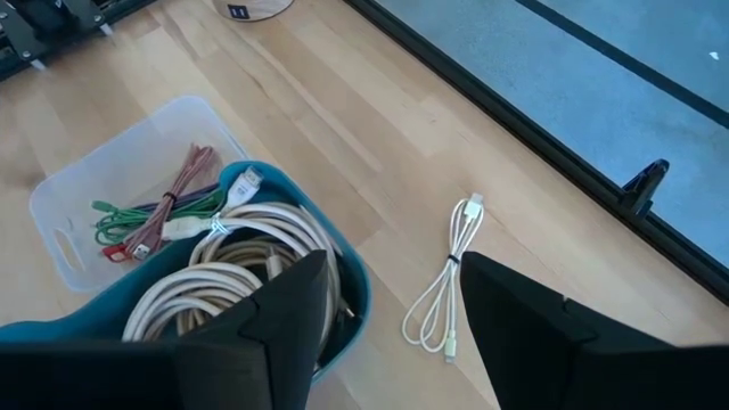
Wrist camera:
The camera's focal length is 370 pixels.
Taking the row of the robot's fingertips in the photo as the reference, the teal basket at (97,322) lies below it.
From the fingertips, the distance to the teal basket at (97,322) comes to 35.9 cm.
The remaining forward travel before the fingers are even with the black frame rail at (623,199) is 27.3 cm.
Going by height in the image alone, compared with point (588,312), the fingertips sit higher.
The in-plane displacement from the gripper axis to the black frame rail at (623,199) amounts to 26.7 cm right and 7.8 cm down.
